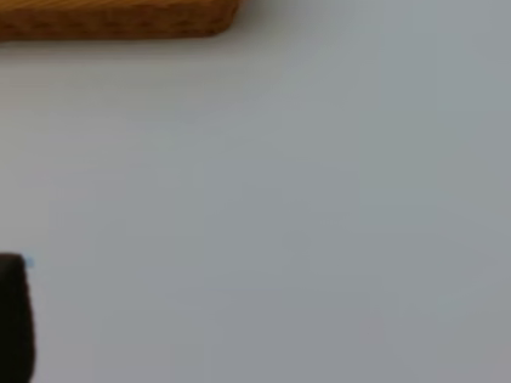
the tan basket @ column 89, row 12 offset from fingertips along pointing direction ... 39.8 centimeters.
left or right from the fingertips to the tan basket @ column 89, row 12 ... Left.
